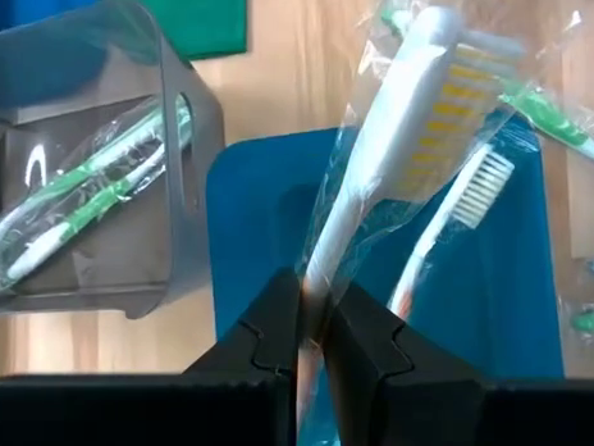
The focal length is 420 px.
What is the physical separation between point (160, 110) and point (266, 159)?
10.0 centimetres

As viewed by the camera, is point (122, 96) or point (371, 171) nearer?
point (371, 171)

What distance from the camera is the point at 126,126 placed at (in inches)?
9.70

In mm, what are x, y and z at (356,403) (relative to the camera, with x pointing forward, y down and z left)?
(66, 29, -9)

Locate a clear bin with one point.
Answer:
(51,182)

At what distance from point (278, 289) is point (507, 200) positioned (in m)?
0.114

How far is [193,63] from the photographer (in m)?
0.258

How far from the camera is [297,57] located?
0.243m

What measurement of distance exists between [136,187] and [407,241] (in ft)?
0.552

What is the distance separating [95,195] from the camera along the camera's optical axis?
10.00 inches

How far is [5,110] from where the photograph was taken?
0.942 ft

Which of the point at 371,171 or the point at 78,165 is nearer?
the point at 371,171

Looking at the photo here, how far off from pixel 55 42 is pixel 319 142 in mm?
146

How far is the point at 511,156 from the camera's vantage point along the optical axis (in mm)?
159

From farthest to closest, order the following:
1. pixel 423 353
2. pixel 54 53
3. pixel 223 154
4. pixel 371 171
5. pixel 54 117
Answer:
pixel 54 117
pixel 54 53
pixel 223 154
pixel 371 171
pixel 423 353

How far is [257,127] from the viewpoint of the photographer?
24.6cm

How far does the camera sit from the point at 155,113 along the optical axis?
0.243 m

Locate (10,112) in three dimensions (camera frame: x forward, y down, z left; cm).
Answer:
(28.7, -8.1, 20.9)
